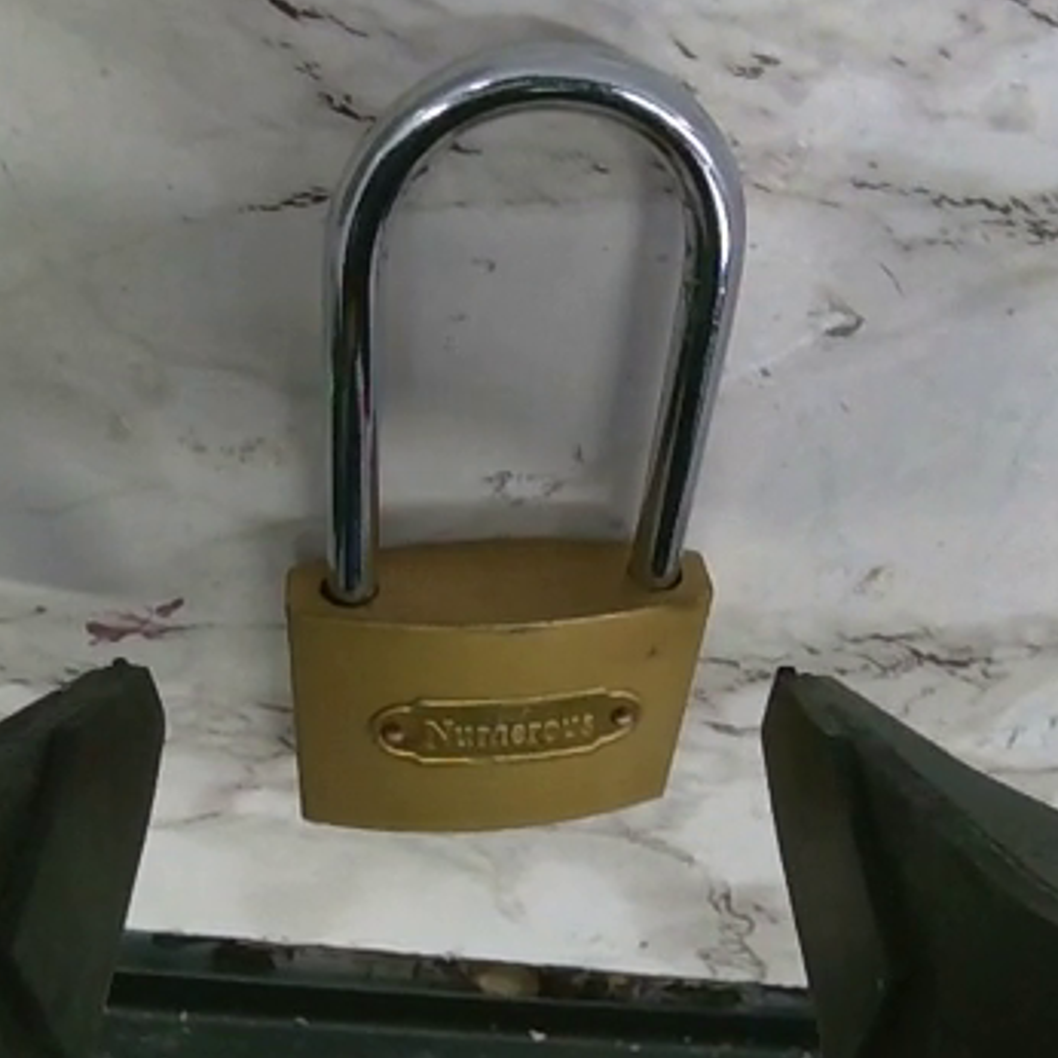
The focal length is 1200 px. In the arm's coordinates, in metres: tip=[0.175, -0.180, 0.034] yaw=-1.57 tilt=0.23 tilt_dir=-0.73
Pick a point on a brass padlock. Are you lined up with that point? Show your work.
Brass padlock: pixel (484, 686)
Going straight down, the gripper lands at: (449, 636)
Gap right in the picture ≈ 0.004 m
Gap up in the picture ≈ -0.010 m
Picture right, in the arm's axes = (cos(yaw), sin(yaw)) = (cos(-1.57), sin(-1.57)) = (0.001, -1.000)
Picture up, in the arm's axes = (-sin(yaw), cos(yaw)) = (1.000, 0.001)
Move = gap right × picture right + gap up × picture up = 0.004 × (0.001, -1.000) + (-0.010) × (1.000, 0.001) = (-0.010, -0.004) m
New position = tip + move = (0.175, -0.180) + (-0.010, -0.004) = (0.165, -0.184) m
Distance to move = √((-0.010)² + (-0.004)²) = 0.011 m
Lined up (within 0.02 m)? 0.011 < 0.02, so yes
